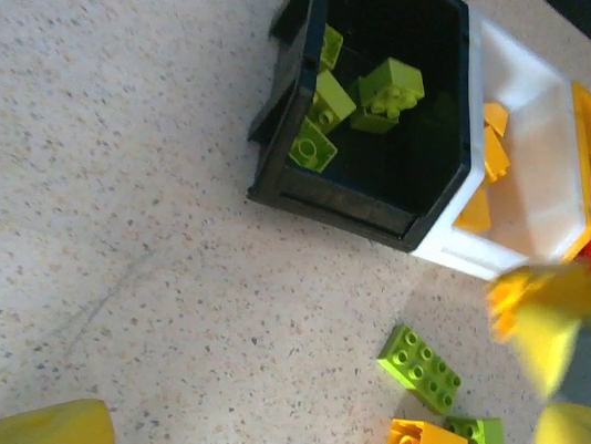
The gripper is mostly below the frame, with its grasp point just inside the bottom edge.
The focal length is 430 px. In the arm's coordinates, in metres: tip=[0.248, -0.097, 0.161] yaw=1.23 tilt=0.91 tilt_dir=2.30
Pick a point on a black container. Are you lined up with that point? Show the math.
Black container: at (389, 183)
Where the gripper would land if lowered straight down: (166, 405)
Offset right in the picture ~ 0.140 m
Offset up in the picture ~ 0.155 m
Picture right, in the arm's axes = (cos(yaw), sin(yaw)) = (cos(1.23), sin(1.23)) = (0.334, 0.942)
Picture up, in the arm's axes = (-sin(yaw), cos(yaw)) = (-0.942, 0.334)
Move = offset right * picture right + offset up * picture up = 0.140 * (0.334, 0.942) + 0.155 * (-0.942, 0.334) = (-0.099, 0.184) m
New position = tip + move = (0.248, -0.097) + (-0.099, 0.184) = (0.149, 0.087) m
Length of the move = sqrt((-0.099)**2 + 0.184**2) = 0.209 m
Lined up (within 0.02 m)? 0.209 >= 0.02, so no
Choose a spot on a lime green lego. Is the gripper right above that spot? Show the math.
Lime green lego: at (406, 357)
Where the gripper would land if lowered straight down: (166, 405)
Offset right in the picture ~ 0.150 m
Offset up in the picture ~ 0.030 m
Picture right, in the arm's axes = (cos(yaw), sin(yaw)) = (cos(1.23), sin(1.23)) = (0.334, 0.942)
Picture up, in the arm's axes = (-sin(yaw), cos(yaw)) = (-0.942, 0.334)
Move = offset right * picture right + offset up * picture up = 0.150 * (0.334, 0.942) + 0.030 * (-0.942, 0.334) = (0.022, 0.151) m
New position = tip + move = (0.248, -0.097) + (0.022, 0.151) = (0.270, 0.054) m
Length of the move = sqrt(0.022**2 + 0.151**2) = 0.153 m
Lined up (within 0.02 m)? 0.153 >= 0.02, so no
